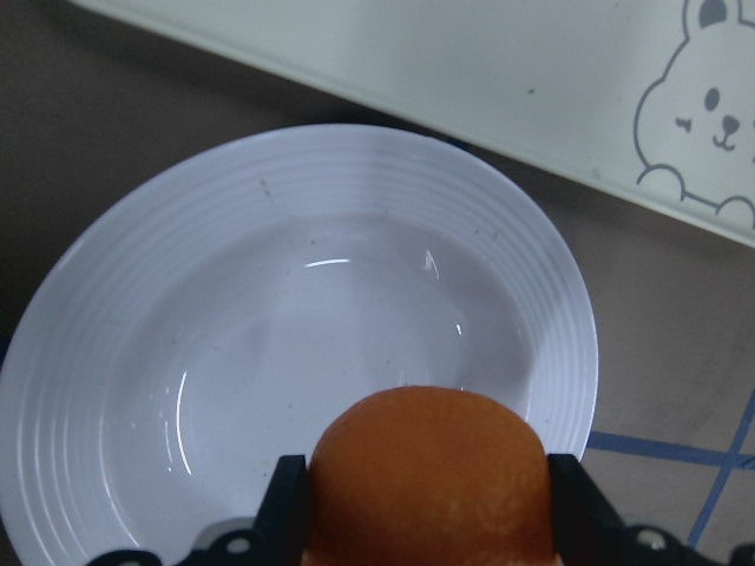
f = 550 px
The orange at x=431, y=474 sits 31 mm from the gripper's fingertips.
